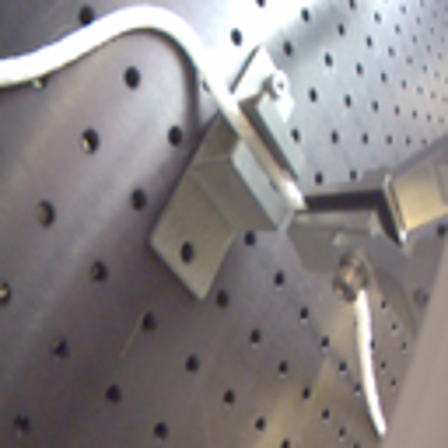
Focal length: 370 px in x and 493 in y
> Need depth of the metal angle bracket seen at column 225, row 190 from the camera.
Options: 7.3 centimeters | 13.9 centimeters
13.9 centimeters
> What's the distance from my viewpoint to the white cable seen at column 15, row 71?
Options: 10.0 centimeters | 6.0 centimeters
10.0 centimeters
